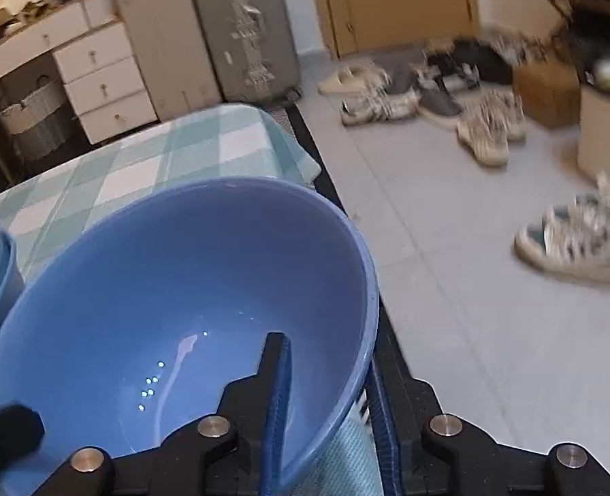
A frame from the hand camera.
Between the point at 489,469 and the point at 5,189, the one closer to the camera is the point at 489,469.
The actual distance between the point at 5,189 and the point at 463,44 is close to 8.6 ft.
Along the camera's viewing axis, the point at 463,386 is 2.3 ft out.
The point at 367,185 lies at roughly 4.1 ft from the camera.
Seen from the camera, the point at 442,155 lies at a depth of 4.2 ft.
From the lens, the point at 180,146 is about 1.7 ft away.
